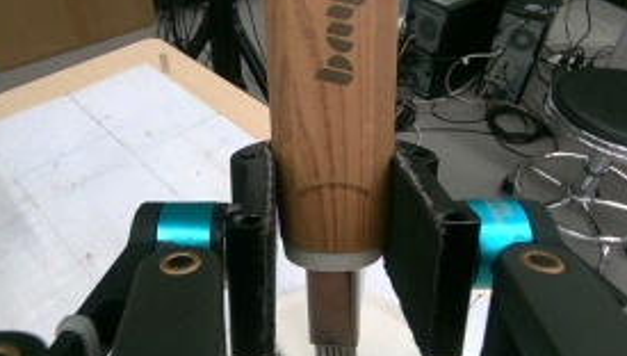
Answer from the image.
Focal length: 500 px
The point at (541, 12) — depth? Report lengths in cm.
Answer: The depth is 169.8 cm.
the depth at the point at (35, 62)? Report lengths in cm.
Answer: About 198.4 cm from the camera.
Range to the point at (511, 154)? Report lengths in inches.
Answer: Around 67.7 in.
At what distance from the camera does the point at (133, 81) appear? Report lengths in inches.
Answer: That's 28.6 in.
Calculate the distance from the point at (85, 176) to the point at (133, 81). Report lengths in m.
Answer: Just about 0.213 m.
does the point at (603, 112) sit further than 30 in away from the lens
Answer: yes
